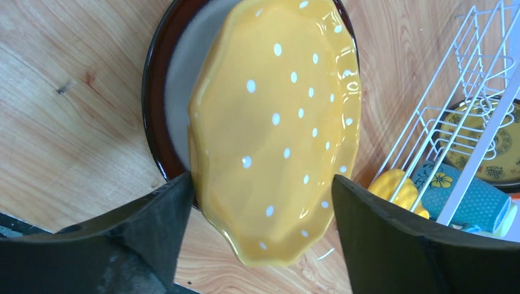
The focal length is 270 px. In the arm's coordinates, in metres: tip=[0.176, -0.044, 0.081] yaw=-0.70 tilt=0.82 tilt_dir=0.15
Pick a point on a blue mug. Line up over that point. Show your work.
Blue mug: at (482, 208)
Spot straight below the gripper: (251, 173)
Offset right in the image ≈ 0.314 m
Offset up in the image ≈ -0.106 m
Image right, in the arm's axes = (cos(yaw), sin(yaw)) = (cos(-0.70), sin(-0.70)) = (0.765, -0.644)
Image up, in the arm's axes = (-sin(yaw), cos(yaw)) = (0.644, 0.765)
Move = offset right × image right + offset up × image up = 0.314 × (0.765, -0.644) + (-0.106) × (0.644, 0.765) = (0.172, -0.283) m
New position = tip + move = (0.176, -0.044) + (0.172, -0.283) = (0.348, -0.327) m
Length of the move = √(0.172² + (-0.283)²) = 0.331 m
Lined up before the move (within 0.02 m)? 0.331 ≥ 0.02, so no
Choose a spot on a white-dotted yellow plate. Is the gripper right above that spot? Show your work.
White-dotted yellow plate: at (275, 106)
Spot straight below the gripper: (251, 173)
Offset right in the image ≈ 0.023 m
Offset up in the image ≈ 0.036 m
Image right, in the arm's axes = (cos(yaw), sin(yaw)) = (cos(-0.70), sin(-0.70)) = (0.765, -0.644)
Image up, in the arm's axes = (-sin(yaw), cos(yaw)) = (0.644, 0.765)
Move = offset right × image right + offset up × image up = 0.023 × (0.765, -0.644) + 0.036 × (0.644, 0.765) = (0.041, 0.013) m
New position = tip + move = (0.176, -0.044) + (0.041, 0.013) = (0.217, -0.031) m
Length of the move = √(0.041² + 0.013²) = 0.043 m
Lined up (within 0.02 m)? 0.043 ≥ 0.02, so no
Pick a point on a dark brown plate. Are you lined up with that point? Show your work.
Dark brown plate: at (179, 24)
Spot straight below the gripper: (251, 173)
Offset right in the image ≈ -0.020 m
Offset up in the image ≈ 0.085 m
Image right, in the arm's axes = (cos(yaw), sin(yaw)) = (cos(-0.70), sin(-0.70)) = (0.765, -0.644)
Image up, in the arm's axes = (-sin(yaw), cos(yaw)) = (0.644, 0.765)
Move = offset right × image right + offset up × image up = -0.020 × (0.765, -0.644) + 0.085 × (0.644, 0.765) = (0.039, 0.078) m
New position = tip + move = (0.176, -0.044) + (0.039, 0.078) = (0.215, 0.034) m
Length of the move = √(0.039² + 0.078²) = 0.087 m
Lined up (within 0.02 m)? 0.087 ≥ 0.02, so no
